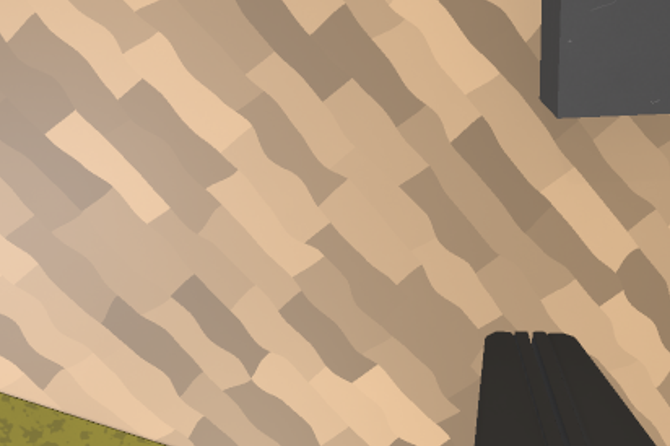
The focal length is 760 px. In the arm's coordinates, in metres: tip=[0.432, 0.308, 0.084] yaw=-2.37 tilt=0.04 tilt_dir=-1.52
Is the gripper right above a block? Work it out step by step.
Block: at (618, 8)
Spot straight below the gripper: (467, 179)
Gap right in the picture ≈ 0.030 m
Gap up in the picture ≈ 0.050 m
Picture right, in the arm's axes = (cos(yaw), sin(yaw)) = (cos(-2.37), sin(-2.37)) = (-0.717, -0.697)
Picture up, in the arm's axes = (-sin(yaw), cos(yaw)) = (0.697, -0.717)
Move = gap right × picture right + gap up × picture up = 0.030 × (-0.717, -0.697) + 0.050 × (0.697, -0.717) = (0.013, -0.057) m
Goal = tip + move = (0.432, 0.308) + (0.013, -0.057) = (0.445, 0.251) m
Length of the move = √(0.013² + (-0.057)²) = 0.058 m
Lined up (within 0.02 m)? 0.058 ≥ 0.02, so no
